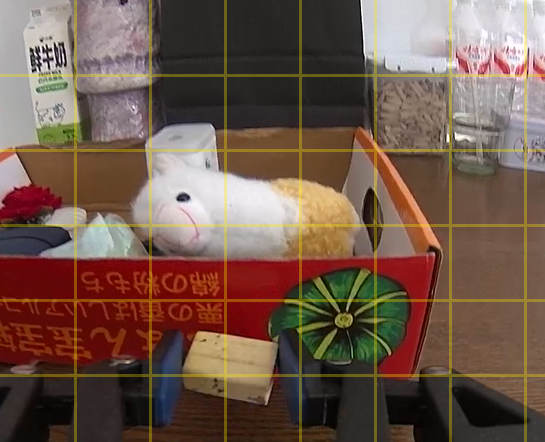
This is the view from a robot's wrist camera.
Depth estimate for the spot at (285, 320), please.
18.4cm
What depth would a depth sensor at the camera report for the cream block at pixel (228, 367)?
12.9cm
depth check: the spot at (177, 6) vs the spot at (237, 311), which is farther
the spot at (177, 6)
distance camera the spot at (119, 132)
60.4cm
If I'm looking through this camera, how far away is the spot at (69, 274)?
17.9cm
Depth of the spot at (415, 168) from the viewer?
51.7cm
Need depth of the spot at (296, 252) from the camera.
23.1cm
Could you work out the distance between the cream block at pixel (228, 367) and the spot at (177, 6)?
52.2cm
